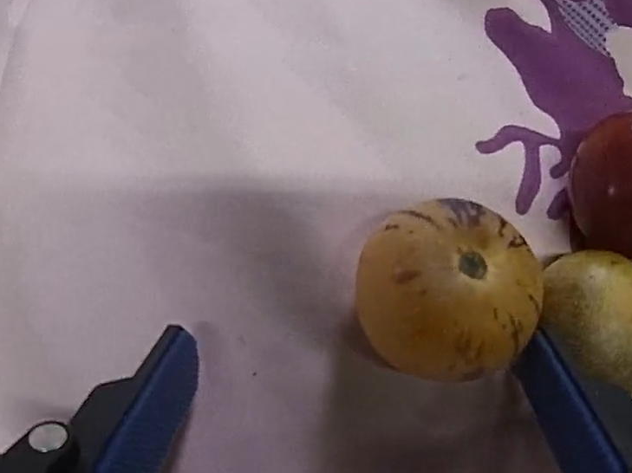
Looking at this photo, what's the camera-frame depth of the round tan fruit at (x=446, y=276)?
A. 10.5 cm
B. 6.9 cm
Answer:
A
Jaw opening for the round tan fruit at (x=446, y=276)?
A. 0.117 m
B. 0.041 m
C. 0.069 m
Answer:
B
